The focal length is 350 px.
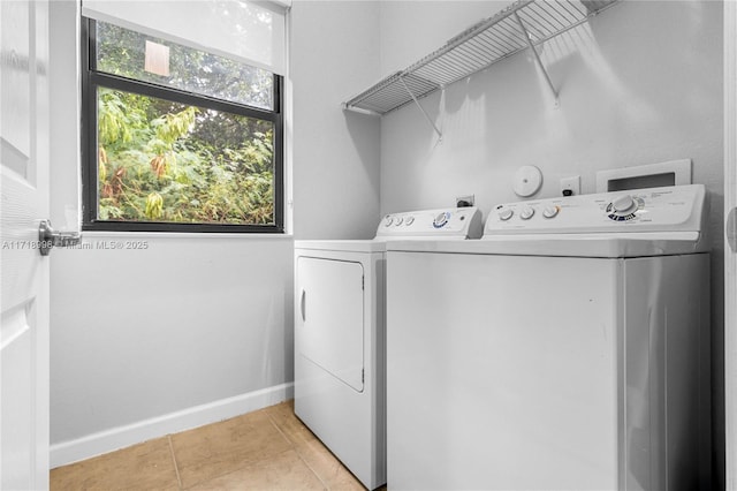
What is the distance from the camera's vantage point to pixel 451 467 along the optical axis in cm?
102

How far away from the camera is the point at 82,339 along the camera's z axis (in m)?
1.54

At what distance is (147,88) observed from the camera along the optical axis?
1750 millimetres

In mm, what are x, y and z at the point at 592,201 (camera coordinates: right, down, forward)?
(829, -164, 1283)

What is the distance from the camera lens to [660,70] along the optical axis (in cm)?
124

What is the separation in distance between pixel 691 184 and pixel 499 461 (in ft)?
3.42

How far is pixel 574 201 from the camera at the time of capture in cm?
133

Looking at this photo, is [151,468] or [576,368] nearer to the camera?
[576,368]

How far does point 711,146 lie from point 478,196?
0.90 metres

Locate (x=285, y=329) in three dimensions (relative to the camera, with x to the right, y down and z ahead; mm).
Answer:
(-505, 505, 2098)

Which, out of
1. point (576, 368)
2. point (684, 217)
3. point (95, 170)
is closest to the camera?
point (576, 368)

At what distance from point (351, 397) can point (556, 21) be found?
5.78 feet

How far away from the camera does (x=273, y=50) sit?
2.06 m

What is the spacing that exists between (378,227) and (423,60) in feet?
3.53

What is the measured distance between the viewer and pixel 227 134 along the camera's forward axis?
6.62 feet

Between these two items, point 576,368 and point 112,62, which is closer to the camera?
point 576,368

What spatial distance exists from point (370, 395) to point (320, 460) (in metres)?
0.48

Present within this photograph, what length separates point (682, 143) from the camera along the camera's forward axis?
1192 millimetres

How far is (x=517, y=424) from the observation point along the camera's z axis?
33.6 inches

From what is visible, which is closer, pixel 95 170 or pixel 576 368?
pixel 576 368

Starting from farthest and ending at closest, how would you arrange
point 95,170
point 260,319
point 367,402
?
point 260,319 → point 95,170 → point 367,402

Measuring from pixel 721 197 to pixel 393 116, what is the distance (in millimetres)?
1785

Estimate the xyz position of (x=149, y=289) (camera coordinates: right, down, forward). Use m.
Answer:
(-1.07, 0.22, 1.70)
